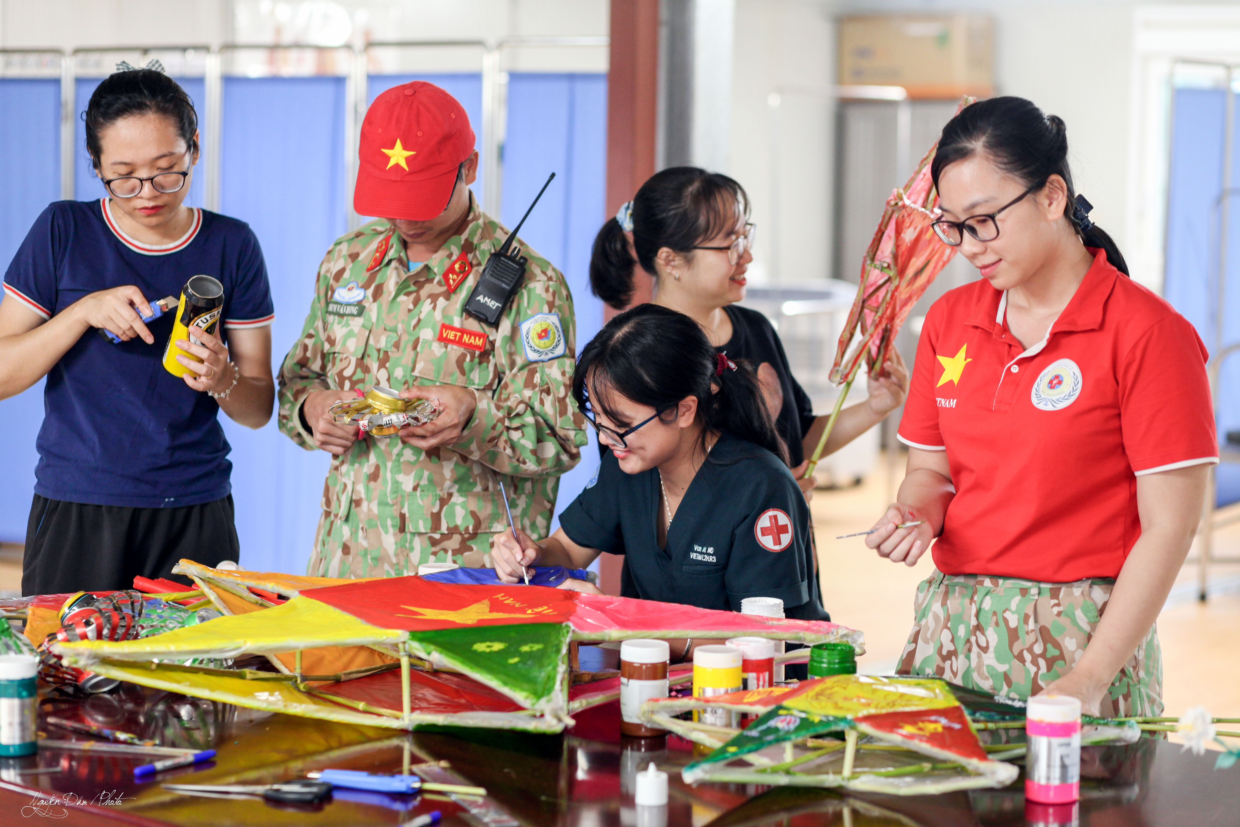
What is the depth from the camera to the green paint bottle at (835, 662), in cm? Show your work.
Opposite edges: (808, 663), (856, 663)
Actual size parallel to the image plane ≈ 5.1 cm
Size in pixels = 856 - 808 = 48 px
Focal length ≈ 3130 px
Depth = focal length · actual size / size in pixels = 3130 · 5.1 / 48 = 332.6 cm
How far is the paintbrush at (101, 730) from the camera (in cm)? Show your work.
Opposite edges: (46, 721), (157, 744)
Actual size parallel to the image plane ≈ 11.8 cm
Size in pixels = √((157 - 46)² + (744 - 721)²) = 113 px
Depth = focal length · actual size / size in pixels = 3130 · 11.8 / 113 = 326.8 cm
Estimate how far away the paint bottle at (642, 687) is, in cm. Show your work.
Opposite edges: (645, 638), (643, 737)
Actual size parallel to the image plane ≈ 10.3 cm
Size in pixels = √((645 - 643)² + (737 - 638)²) = 99 px
Depth = focal length · actual size / size in pixels = 3130 · 10.3 / 99 = 325.6 cm
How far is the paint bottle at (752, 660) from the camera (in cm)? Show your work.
Opposite edges: (750, 636), (750, 690)
Actual size parallel to the image plane ≈ 5.7 cm
Size in pixels = 690 - 636 = 54 px
Depth = focal length · actual size / size in pixels = 3130 · 5.7 / 54 = 330.4 cm
